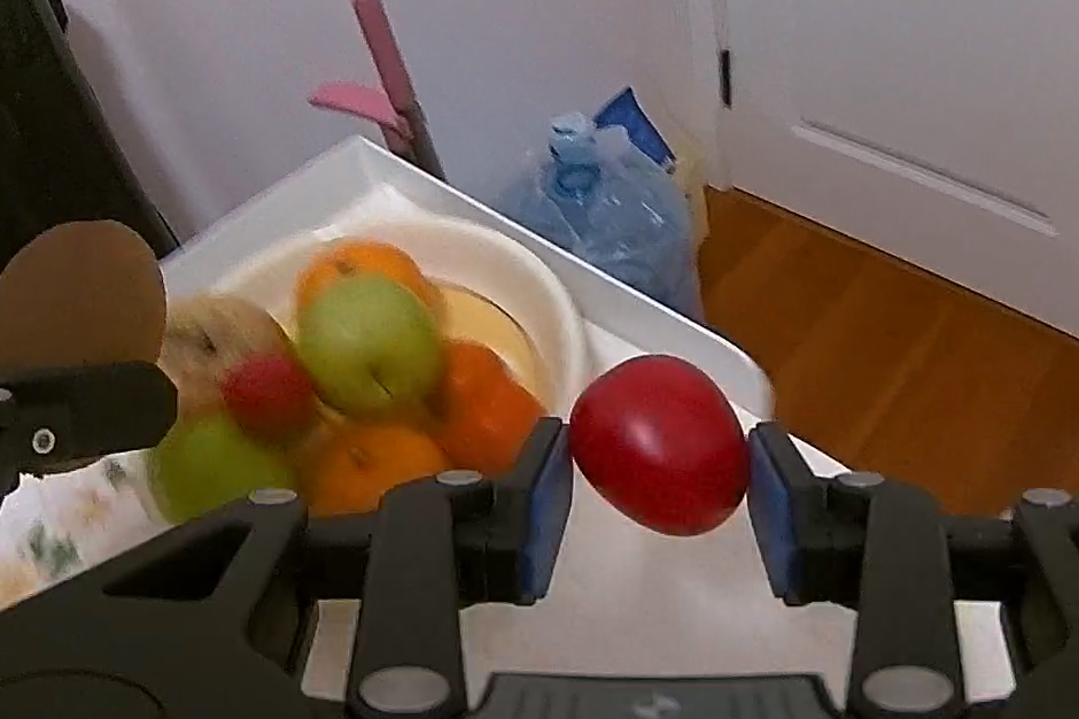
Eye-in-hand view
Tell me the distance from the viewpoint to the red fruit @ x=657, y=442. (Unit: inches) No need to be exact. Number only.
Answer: 5
